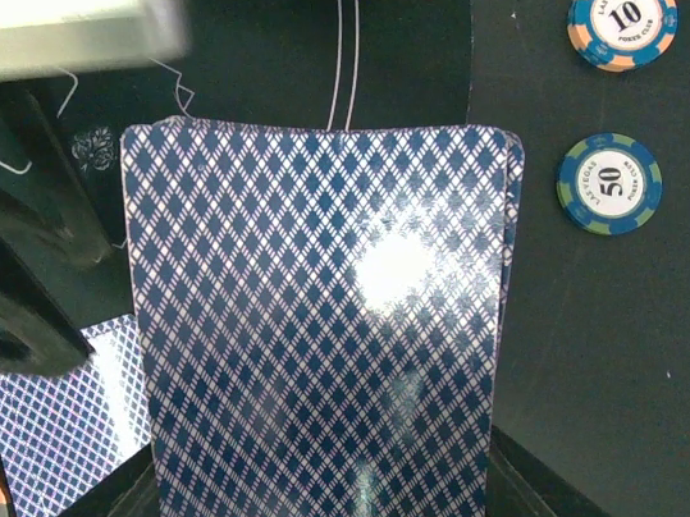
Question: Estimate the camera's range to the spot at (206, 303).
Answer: 7.2 centimeters

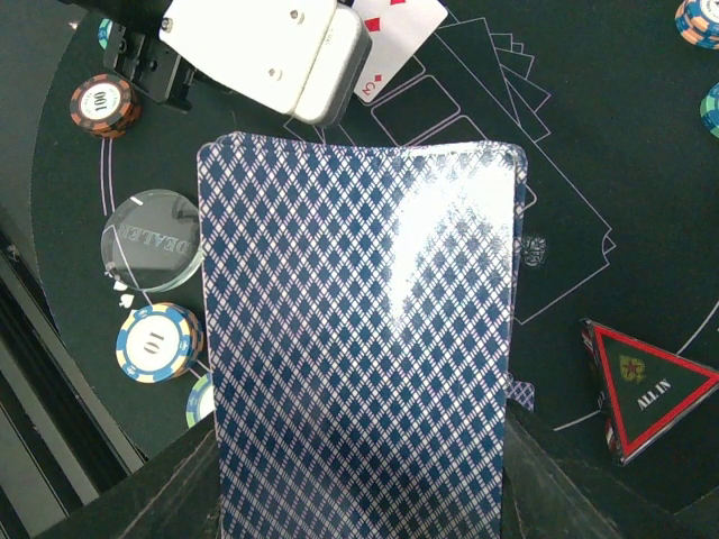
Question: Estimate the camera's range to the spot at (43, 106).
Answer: 29.3 centimeters

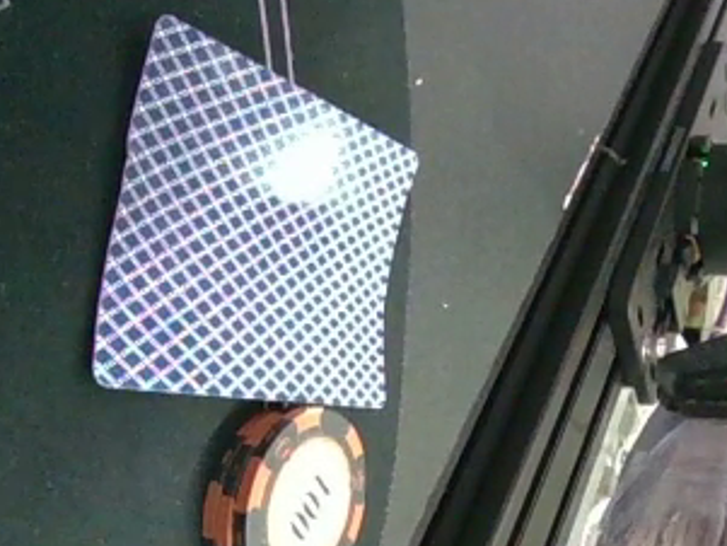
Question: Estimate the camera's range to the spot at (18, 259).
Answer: 14.7 centimeters

